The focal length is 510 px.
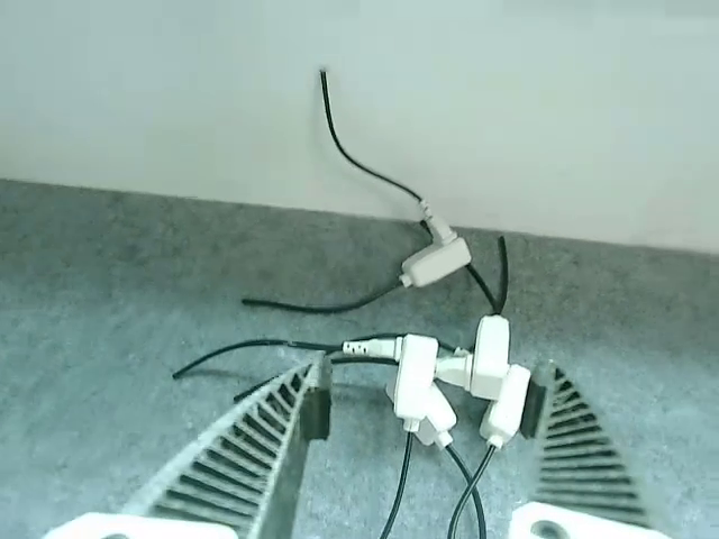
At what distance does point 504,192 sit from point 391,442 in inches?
8.62

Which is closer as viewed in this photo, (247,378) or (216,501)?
(216,501)

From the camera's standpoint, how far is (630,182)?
0.396m

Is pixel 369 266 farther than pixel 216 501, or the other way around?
pixel 369 266

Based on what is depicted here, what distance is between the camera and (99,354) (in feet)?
1.181

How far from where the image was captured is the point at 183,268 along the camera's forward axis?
40.3 cm

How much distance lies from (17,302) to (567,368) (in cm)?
41.2

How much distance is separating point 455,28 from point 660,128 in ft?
0.534

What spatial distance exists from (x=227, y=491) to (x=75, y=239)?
39.6 centimetres

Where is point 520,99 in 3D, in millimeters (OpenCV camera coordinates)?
(99, -116, 344)

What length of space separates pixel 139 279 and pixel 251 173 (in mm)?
123

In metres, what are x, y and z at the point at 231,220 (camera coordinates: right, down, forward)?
(-0.120, -0.042, 0.431)

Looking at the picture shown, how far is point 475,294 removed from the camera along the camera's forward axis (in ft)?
1.339

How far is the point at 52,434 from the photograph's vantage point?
0.328 metres

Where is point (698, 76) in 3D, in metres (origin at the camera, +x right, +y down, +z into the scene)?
(0.202, -0.121, 0.316)

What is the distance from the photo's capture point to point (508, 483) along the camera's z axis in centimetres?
33.3

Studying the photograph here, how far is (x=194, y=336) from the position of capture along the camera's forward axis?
1.222 feet

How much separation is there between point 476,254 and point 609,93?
6.12 inches

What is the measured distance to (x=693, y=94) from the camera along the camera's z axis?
0.327 metres

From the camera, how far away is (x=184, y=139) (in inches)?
15.89

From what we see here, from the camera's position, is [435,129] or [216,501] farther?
[435,129]
